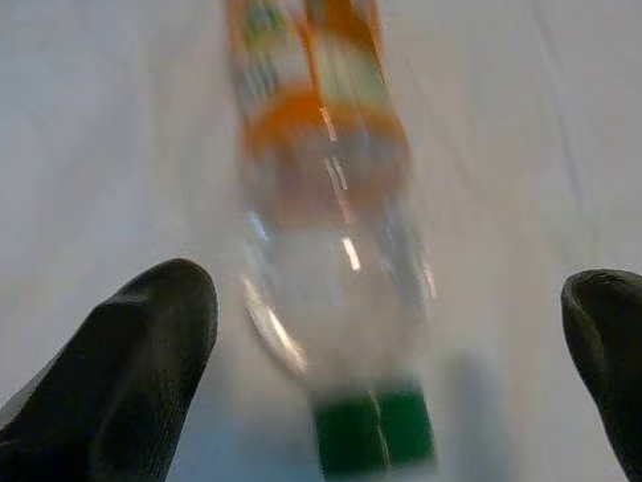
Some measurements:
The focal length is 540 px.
Q: Which one is closer up, the point at <429, 15> or the point at <584, 284>?
A: point at <584, 284>
Q: For the log: distance between the bottle @ <322, 190> and the point at <58, 137> (cm)? Just the number.
A: 9.3
Q: How far away from the viewer does the bottle @ <322, 190> sit (cm)? Just the number.
A: 17.9
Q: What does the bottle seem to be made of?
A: Clear plastic
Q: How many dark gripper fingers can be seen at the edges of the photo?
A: There are two dark gripper fingers.
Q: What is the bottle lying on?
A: A pale, whitish surface
